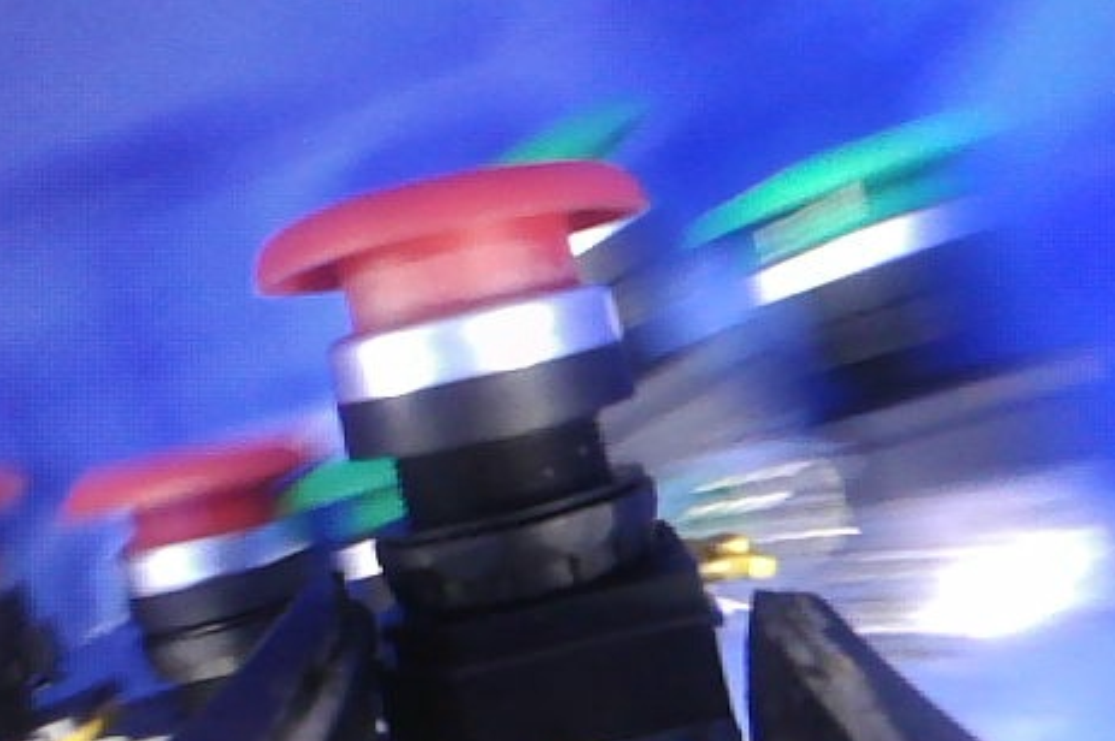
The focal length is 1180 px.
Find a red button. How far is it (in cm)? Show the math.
Position in the image: (434, 249)
Edges: (261, 289), (643, 199)
Span in the image = √((643 - 261)² + (289 - 199)²) = 392 px
Actual span ≈ 4.0 cm
Depth = focal length · actual span / span in the image = 1180 · 4.0 / 392 = 12.0 cm
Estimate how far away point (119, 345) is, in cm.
23.5
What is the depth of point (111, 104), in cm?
23.2
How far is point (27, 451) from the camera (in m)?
0.230
